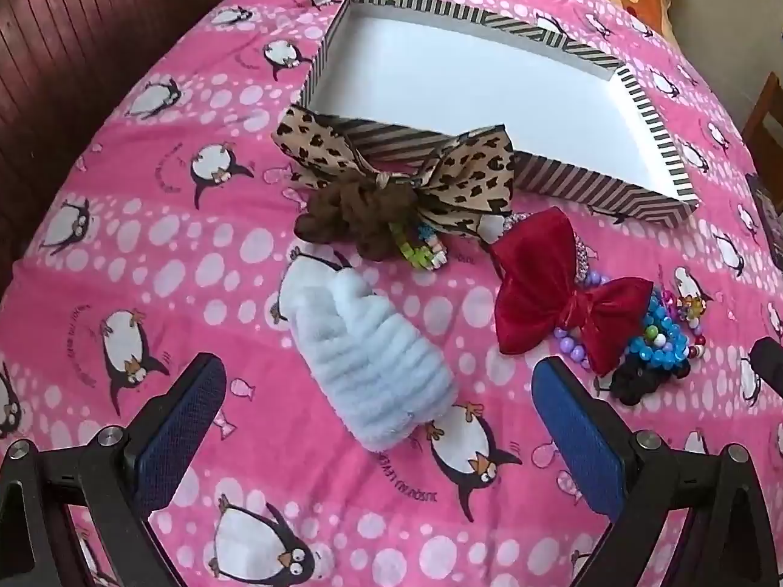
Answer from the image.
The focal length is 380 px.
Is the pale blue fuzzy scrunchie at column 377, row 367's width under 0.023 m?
no
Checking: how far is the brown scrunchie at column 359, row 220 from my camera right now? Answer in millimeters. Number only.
184
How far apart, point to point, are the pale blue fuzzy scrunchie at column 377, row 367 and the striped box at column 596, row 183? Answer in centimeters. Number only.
20.0
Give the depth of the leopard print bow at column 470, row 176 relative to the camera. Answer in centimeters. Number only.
19.8
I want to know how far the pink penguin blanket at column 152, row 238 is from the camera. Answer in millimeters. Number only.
202
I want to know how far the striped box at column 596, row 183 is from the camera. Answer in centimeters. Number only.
23.0
